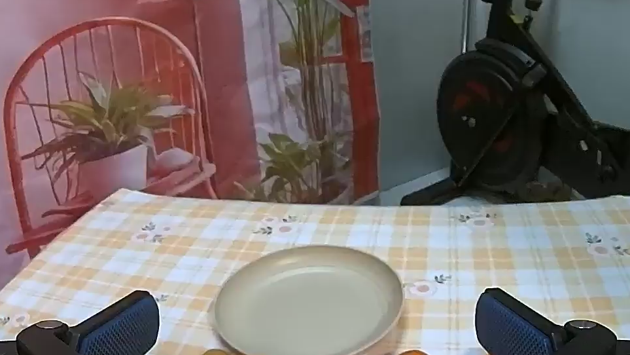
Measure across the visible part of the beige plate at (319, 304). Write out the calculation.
Real size ≈ 19.6 cm
Opposite edges: (213, 316), (403, 296)
Apparent size = √((403 - 213)² + (316 - 296)²) = 191 px
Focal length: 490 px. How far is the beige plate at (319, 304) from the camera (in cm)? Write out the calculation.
Distance = focal length · real size / apparent size = 490 · 19.6 / 191 = 50.3 cm
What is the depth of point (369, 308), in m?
0.500
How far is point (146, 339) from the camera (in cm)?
11.6
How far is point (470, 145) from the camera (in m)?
1.624
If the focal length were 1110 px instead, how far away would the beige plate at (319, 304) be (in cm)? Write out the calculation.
Distance = focal length · real size / apparent size = 1110 · 19.6 / 191 = 113.9 cm
